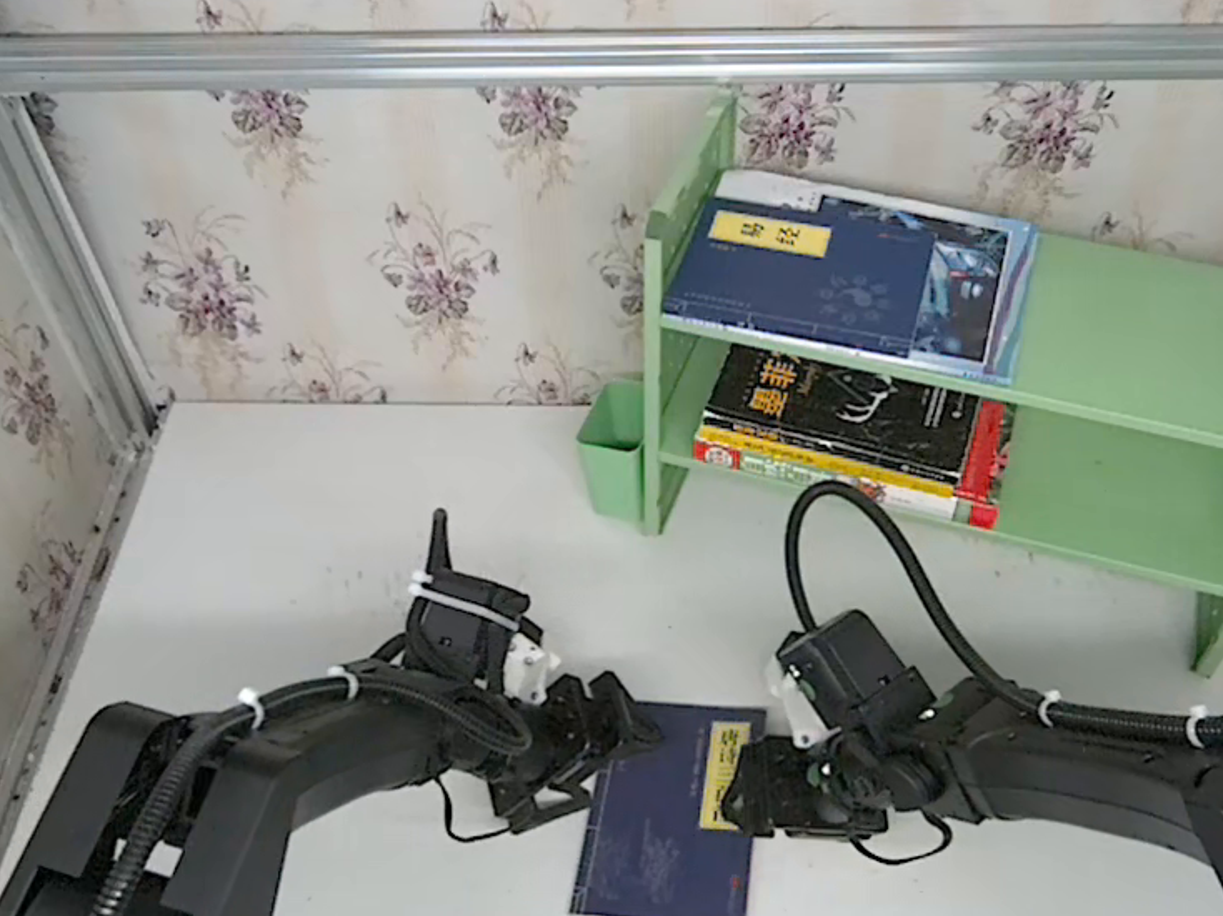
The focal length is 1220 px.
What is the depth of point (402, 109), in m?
1.07
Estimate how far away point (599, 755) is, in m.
0.85
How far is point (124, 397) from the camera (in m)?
1.21
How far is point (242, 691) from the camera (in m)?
0.55
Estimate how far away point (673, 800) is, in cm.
94.7
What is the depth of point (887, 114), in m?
1.08
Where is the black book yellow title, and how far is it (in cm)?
(805, 400), 99.7 cm
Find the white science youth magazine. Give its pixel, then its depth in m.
(973, 288), 0.938 m
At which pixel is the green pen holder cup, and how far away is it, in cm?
(610, 452), 107.7 cm
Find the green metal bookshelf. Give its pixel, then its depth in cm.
(1147, 413), 85.2 cm
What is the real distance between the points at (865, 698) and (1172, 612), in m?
0.46
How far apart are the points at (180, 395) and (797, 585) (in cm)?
72.7
